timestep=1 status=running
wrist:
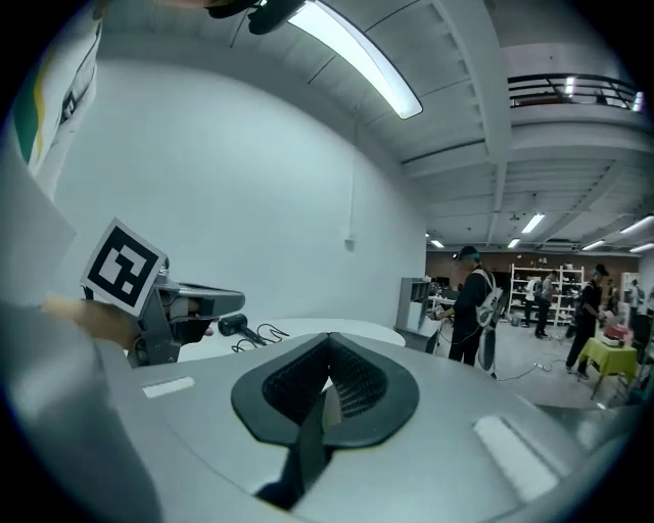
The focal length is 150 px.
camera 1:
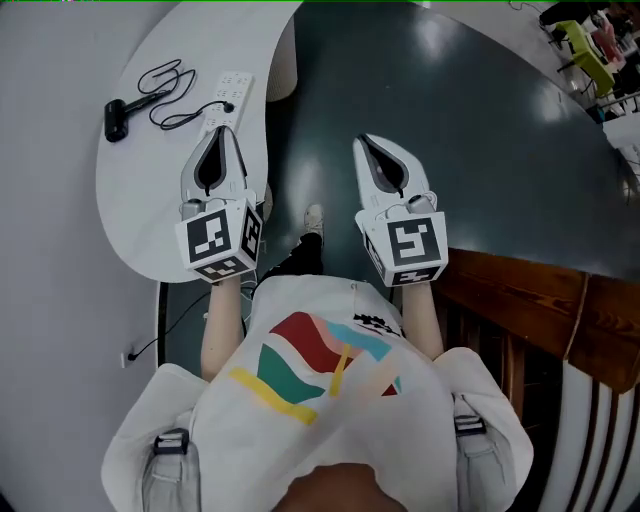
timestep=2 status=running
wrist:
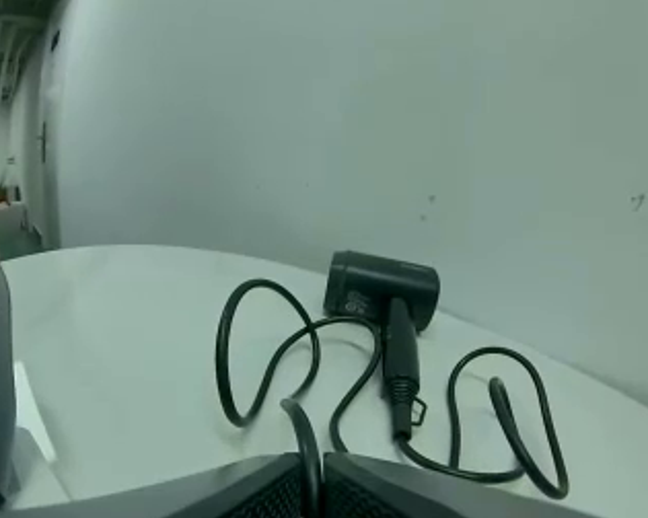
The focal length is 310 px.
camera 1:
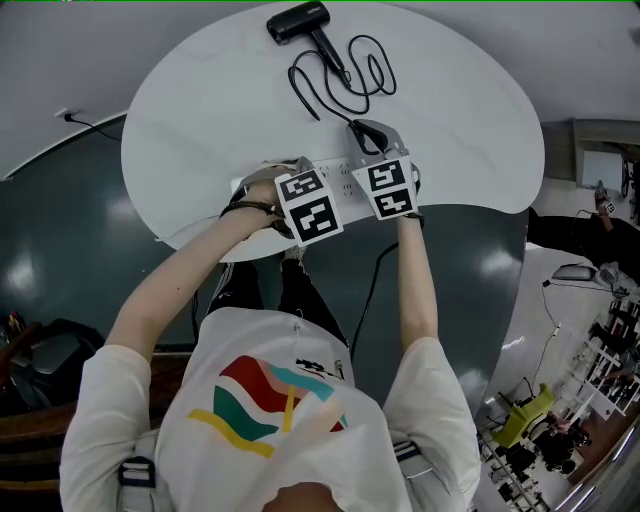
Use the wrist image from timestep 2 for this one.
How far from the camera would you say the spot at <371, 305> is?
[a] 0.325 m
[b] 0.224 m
a
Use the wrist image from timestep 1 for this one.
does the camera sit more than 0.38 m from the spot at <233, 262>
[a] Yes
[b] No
a
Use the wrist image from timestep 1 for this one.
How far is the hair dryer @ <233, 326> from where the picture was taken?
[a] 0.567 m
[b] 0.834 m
a
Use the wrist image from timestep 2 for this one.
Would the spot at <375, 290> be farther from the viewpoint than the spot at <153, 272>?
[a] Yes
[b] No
b
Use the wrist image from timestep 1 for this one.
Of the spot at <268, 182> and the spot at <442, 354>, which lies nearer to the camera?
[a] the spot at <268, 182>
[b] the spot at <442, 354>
a
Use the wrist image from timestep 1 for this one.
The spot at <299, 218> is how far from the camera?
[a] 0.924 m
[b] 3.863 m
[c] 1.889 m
a
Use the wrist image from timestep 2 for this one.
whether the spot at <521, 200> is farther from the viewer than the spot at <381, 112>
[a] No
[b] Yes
a
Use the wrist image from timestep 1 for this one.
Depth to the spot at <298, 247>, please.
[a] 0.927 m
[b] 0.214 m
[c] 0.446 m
a
